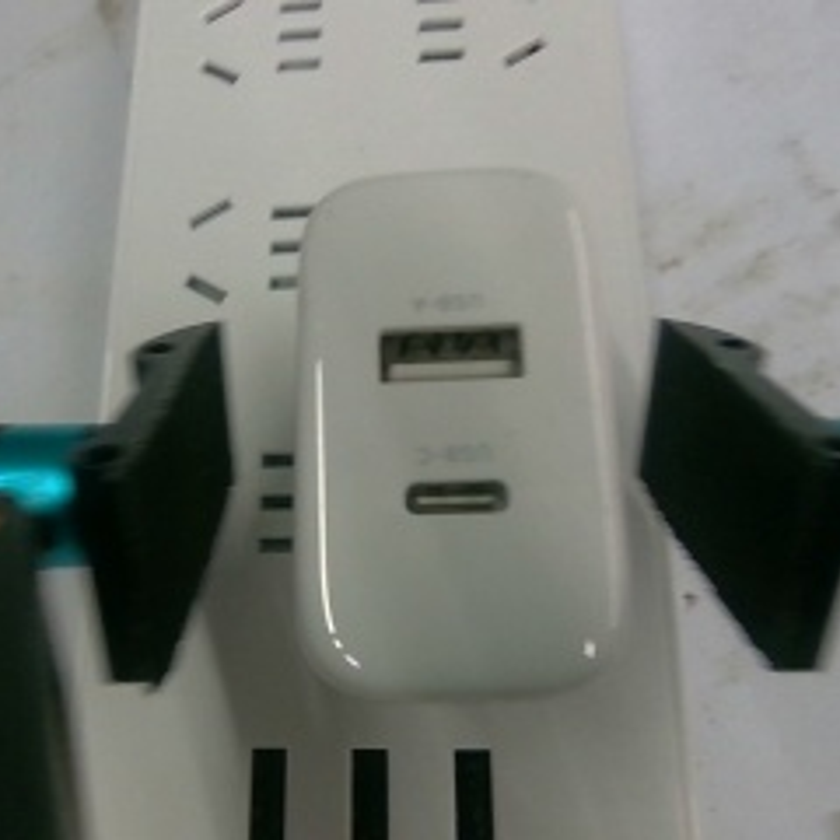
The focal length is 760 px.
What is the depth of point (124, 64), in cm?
17.5
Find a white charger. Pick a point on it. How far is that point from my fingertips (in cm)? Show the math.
Where the fingertips would meet: pixel (437, 462), depth ≈ 11.2 cm
White charger: pixel (460, 435), depth ≈ 9.4 cm
Ahead = object depth - fingertip depth = 9.4 - 11.2 = -1.8 cm
Right of the fingertips ≈ 0.1 cm
Down from the fingertips ≈ -0.4 cm
Distance = sqrt(ahead^2 + right^2 + down^2) = sqrt((-1.8)^2 + 0.1^2 + (-0.4)^2) = 1.8 cm
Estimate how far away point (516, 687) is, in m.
0.091
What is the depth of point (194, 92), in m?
0.135
